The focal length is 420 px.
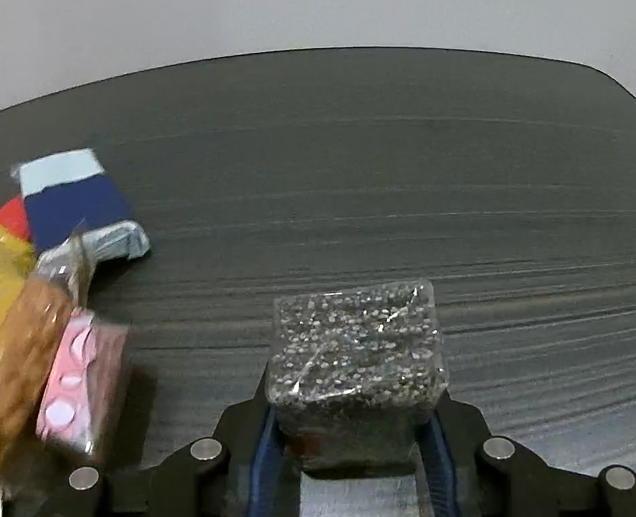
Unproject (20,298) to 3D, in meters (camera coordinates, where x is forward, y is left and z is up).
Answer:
(0.123, 0.108, -0.014)

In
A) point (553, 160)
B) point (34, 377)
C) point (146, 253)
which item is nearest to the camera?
point (34, 377)

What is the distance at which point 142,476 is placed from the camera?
7.3cm

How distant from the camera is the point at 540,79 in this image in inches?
12.31

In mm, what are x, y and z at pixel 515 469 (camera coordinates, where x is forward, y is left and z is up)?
(66, -37, -40)

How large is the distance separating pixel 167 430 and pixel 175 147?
0.182m

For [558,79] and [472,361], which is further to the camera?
[558,79]

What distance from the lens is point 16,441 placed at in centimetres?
10.3

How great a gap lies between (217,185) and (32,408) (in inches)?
5.81

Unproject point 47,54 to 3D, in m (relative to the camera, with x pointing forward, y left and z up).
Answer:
(0.338, 0.293, 0.216)

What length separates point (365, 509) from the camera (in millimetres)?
109

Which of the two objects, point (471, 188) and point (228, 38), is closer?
point (471, 188)

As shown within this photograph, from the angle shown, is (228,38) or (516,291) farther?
(228,38)

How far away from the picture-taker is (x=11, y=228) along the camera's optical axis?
0.188 meters

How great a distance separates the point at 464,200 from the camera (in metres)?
0.200

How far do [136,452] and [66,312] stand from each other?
5.4cm

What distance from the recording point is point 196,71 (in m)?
0.341

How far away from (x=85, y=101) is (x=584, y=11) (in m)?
0.505

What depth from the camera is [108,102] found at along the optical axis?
31.7cm

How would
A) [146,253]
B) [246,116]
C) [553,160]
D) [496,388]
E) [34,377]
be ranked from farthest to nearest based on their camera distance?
[246,116] → [553,160] → [146,253] → [496,388] → [34,377]

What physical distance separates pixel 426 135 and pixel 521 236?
9.6 centimetres

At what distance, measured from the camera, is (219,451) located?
76 millimetres
